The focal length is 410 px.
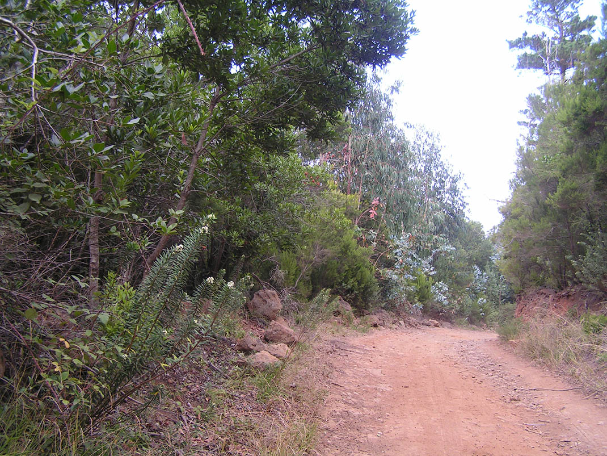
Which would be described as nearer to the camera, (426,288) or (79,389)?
(79,389)

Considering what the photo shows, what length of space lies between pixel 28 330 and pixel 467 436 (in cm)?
412

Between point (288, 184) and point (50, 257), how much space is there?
205 inches

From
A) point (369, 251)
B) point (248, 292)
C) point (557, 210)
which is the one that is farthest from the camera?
point (369, 251)

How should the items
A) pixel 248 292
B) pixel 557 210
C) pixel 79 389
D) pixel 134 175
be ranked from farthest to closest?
pixel 557 210 > pixel 248 292 > pixel 134 175 > pixel 79 389

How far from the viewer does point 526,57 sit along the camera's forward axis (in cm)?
2192

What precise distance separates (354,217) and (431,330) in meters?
5.54

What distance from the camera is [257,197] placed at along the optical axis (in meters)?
7.71

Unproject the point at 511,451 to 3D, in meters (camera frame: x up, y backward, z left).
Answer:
(-2.11, -3.91, -1.97)

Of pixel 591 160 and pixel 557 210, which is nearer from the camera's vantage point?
pixel 591 160

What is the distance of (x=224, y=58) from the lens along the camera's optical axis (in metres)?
4.68

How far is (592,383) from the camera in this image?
5.55m

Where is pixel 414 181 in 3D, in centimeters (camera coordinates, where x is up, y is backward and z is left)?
(231, -2047, -553)

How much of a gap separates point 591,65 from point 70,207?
37.7 ft

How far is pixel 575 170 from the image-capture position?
10000 mm

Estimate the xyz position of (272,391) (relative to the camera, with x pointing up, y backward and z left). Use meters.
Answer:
(-1.84, -4.64, 0.35)

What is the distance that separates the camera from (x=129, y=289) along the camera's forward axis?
321 centimetres

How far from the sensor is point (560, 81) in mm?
17312

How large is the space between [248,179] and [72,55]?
317cm

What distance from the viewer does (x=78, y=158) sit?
9.82ft

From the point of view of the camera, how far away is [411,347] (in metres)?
10.2

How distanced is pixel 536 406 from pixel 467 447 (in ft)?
6.49

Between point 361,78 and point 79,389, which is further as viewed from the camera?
point 361,78
